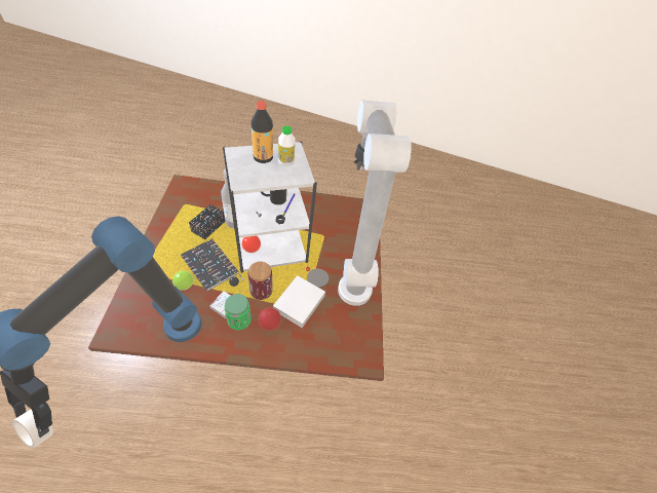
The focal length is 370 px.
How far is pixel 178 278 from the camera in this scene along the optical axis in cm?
138.6

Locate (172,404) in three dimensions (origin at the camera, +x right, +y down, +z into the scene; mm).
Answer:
(-848, 859, 1993)

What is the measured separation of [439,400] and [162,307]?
1715mm

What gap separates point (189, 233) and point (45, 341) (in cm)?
78.5

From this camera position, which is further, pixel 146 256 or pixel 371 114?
pixel 371 114

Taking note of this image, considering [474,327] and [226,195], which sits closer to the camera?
[226,195]

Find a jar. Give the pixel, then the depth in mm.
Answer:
[260,280], 1336 mm

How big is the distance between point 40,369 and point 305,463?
1549mm

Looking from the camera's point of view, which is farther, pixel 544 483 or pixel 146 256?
pixel 544 483

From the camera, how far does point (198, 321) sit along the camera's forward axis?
1.324 meters

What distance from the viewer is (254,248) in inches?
59.62

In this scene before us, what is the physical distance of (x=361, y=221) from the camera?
122.6cm

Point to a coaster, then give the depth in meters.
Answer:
(317, 277), 1.532 meters

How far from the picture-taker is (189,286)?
140.8 centimetres

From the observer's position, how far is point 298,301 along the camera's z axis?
1.415 m

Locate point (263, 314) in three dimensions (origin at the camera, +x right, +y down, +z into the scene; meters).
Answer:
(-0.237, 0.248, 1.329)

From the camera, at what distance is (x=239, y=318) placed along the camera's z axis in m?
1.285

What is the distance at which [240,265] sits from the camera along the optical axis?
57.80 inches

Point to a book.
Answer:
[209,264]

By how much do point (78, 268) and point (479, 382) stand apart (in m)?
2.209

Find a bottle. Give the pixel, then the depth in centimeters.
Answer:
[286,147], 119.7 centimeters
